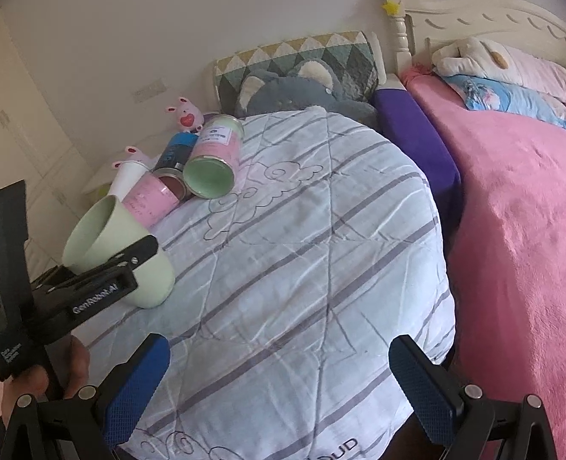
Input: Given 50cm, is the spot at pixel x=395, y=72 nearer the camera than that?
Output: nope
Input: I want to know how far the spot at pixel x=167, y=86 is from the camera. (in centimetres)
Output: 122.6cm
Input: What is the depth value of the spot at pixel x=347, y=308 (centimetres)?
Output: 18.2cm
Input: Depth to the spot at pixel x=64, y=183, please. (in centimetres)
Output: 149.6cm
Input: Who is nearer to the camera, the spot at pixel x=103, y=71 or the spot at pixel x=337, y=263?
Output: the spot at pixel x=337, y=263
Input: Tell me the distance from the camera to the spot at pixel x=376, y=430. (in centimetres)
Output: 14.5cm
